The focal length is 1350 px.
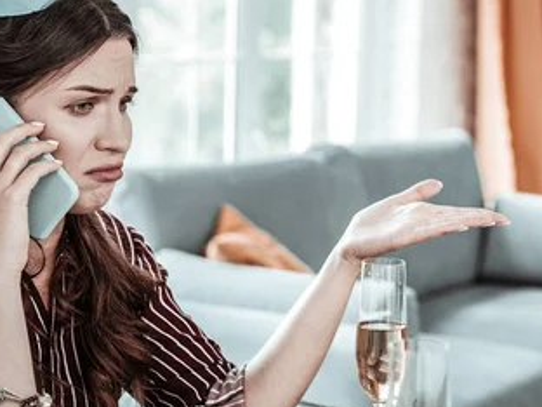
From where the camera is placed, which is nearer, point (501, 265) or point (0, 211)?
point (0, 211)

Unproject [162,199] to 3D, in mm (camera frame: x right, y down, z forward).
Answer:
(-253, -10, 3147)

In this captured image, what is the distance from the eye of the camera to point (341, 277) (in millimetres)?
1696

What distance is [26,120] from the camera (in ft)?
5.12

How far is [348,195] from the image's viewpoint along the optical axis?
3686 millimetres

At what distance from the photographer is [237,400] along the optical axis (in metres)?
1.67

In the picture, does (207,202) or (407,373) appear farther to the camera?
(207,202)

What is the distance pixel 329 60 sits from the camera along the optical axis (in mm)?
4588

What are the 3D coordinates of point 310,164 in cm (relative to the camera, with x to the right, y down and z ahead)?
(11, -11, 364)

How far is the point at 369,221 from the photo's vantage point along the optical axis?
5.53 ft

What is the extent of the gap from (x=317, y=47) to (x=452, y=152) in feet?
1.96

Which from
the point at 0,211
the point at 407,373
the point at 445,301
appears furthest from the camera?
the point at 445,301

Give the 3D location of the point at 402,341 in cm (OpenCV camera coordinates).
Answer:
(13, 14, 138)

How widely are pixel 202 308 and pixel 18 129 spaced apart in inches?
55.0

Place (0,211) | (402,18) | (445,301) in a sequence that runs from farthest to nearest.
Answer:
(402,18)
(445,301)
(0,211)

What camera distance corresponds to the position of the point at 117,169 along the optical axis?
1587 mm

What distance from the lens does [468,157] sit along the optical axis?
435cm

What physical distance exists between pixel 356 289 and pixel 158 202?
55 cm

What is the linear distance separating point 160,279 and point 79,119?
337 mm

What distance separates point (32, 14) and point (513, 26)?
3416mm

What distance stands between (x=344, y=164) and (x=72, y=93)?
2262 millimetres

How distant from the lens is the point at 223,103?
414 centimetres

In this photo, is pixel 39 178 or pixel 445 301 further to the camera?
pixel 445 301
